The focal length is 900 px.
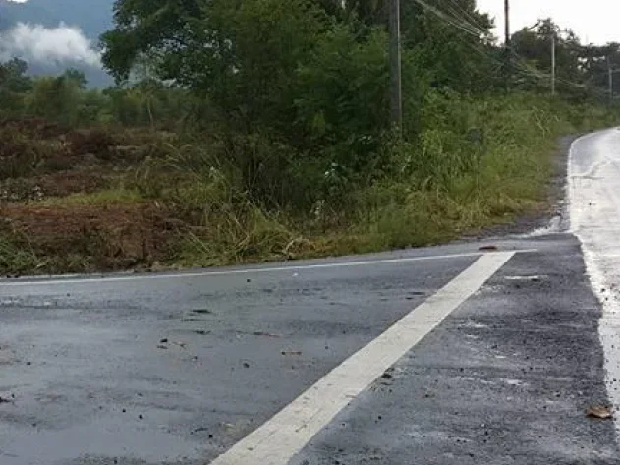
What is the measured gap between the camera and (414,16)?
38.9 metres

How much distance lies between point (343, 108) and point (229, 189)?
142 inches

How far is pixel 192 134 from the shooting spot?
824 inches

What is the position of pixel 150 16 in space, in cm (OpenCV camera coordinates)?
(-961, -1308, 5364)

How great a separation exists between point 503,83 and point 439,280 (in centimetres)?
4684

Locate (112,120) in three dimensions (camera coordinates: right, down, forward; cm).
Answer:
(-1628, -925, 7309)

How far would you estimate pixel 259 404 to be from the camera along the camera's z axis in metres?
5.46

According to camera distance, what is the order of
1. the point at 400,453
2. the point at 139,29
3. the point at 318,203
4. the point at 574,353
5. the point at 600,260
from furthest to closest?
the point at 139,29 → the point at 318,203 → the point at 600,260 → the point at 574,353 → the point at 400,453

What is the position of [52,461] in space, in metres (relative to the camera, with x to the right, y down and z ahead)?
(-1.31, 1.17, 4.52)

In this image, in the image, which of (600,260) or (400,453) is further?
(600,260)

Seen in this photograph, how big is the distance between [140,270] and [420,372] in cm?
623

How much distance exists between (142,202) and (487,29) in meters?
41.4

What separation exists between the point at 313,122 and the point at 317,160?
81 centimetres

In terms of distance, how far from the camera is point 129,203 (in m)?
20.1

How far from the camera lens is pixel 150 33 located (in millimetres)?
54394

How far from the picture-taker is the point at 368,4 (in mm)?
29369

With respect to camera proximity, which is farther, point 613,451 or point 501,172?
point 501,172

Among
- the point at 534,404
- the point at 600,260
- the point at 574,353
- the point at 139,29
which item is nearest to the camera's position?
the point at 534,404

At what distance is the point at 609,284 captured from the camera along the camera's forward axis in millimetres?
9400

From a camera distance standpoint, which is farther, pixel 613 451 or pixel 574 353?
pixel 574 353

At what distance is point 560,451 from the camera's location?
4.66 metres

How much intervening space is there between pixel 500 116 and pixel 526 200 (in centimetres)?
1847

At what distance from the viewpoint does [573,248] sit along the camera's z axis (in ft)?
39.1
